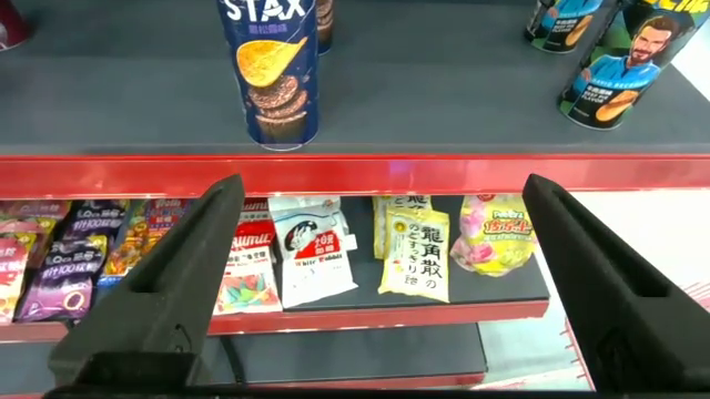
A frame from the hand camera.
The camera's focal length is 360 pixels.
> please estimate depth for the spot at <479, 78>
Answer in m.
0.423 metres
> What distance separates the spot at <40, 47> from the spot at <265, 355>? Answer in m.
0.848 metres
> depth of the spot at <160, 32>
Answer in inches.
17.7 inches
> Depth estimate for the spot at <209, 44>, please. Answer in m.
0.434 metres
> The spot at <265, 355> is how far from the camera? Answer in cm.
101.2 centimetres
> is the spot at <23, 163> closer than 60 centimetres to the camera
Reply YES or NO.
YES
